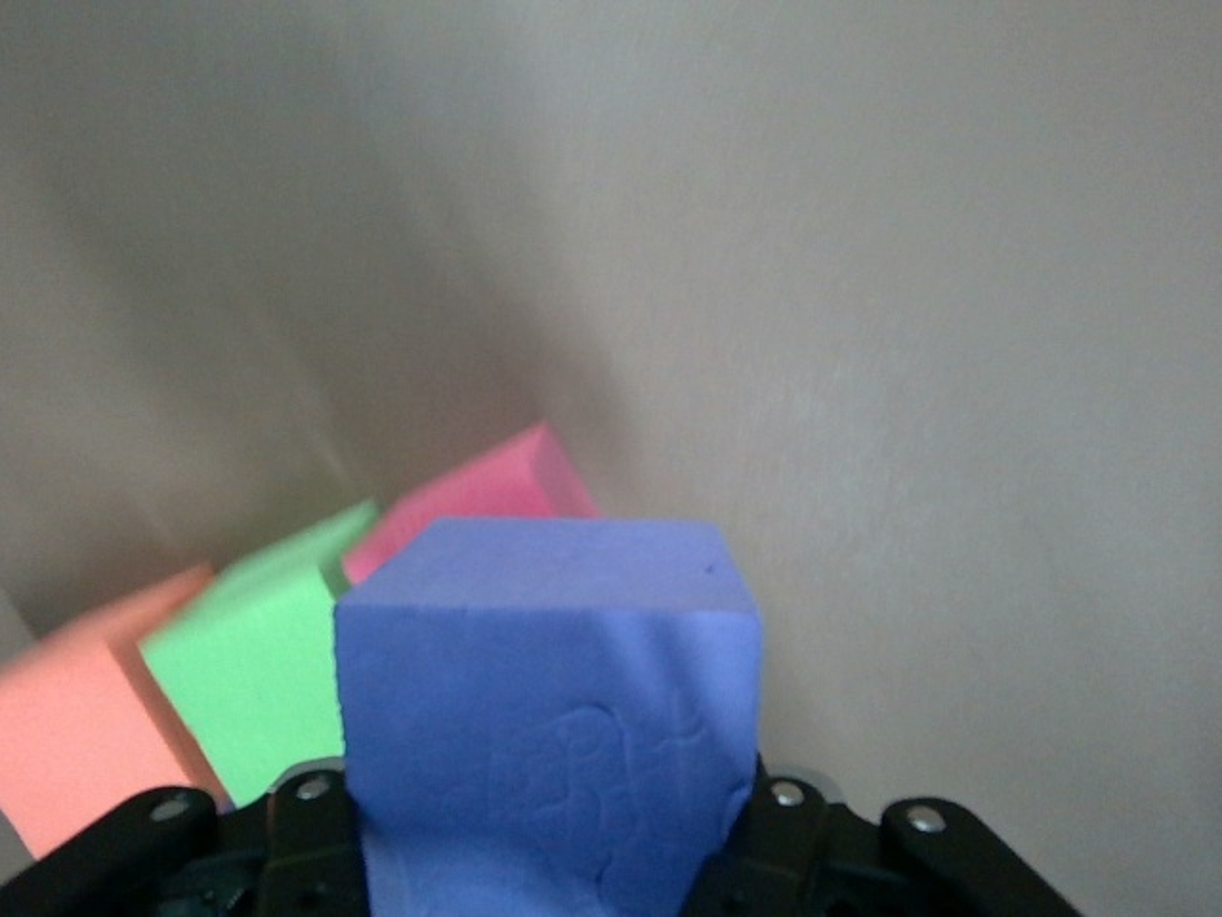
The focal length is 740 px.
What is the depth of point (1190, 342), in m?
0.244
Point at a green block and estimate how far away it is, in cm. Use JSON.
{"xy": [243, 663], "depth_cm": 20.9}
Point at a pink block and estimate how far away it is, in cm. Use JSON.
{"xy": [527, 478], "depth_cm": 19.6}
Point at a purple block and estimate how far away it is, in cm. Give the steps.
Location: (548, 677)
Edge pixels: (344, 717), (755, 717)
Size in the image = 755 - 344 = 411 px
Actual size ≈ 5.6 cm
Distance from the camera = focal length · actual size / size in the image = 740 · 5.6 / 411 = 10.1 cm
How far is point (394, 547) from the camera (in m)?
0.199
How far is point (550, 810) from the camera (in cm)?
10.2
